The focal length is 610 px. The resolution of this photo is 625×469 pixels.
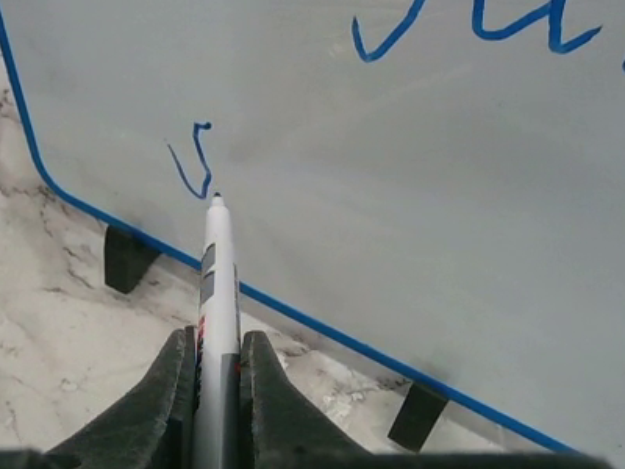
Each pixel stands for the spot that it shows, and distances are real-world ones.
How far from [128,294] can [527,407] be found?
17.4 centimetres

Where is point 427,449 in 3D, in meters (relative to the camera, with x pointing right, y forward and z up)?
(0.043, 0.231, -0.081)

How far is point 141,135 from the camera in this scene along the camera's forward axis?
0.227m

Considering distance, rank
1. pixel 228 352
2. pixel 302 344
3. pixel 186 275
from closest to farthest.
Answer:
pixel 228 352 → pixel 302 344 → pixel 186 275

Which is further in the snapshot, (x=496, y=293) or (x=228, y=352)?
(x=496, y=293)

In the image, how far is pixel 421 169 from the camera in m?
0.174

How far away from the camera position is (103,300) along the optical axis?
277 millimetres

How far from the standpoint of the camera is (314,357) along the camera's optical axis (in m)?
0.255

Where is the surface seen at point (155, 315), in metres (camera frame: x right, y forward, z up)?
(-0.071, 0.272, -0.037)

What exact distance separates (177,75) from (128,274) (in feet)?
0.334

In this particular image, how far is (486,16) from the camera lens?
0.466ft

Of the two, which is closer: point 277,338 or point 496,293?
point 496,293

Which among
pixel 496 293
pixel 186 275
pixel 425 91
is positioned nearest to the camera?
pixel 425 91

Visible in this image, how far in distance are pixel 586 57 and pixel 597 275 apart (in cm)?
5.9

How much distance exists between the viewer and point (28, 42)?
0.228 metres

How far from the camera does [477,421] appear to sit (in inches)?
9.21

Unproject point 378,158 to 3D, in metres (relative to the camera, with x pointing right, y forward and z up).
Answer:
(0.019, 0.179, 0.021)

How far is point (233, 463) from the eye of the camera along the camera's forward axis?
0.100 metres

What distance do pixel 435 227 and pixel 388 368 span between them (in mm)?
85

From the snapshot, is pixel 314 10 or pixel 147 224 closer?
pixel 314 10

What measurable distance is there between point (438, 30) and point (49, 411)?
0.218 m

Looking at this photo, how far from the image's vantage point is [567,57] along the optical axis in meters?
0.139

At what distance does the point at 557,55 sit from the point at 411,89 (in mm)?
35
